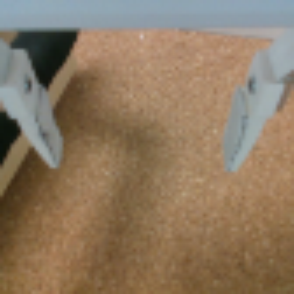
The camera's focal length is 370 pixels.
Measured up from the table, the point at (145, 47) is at 0.000 meters.
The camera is 0.306 meters above the table.
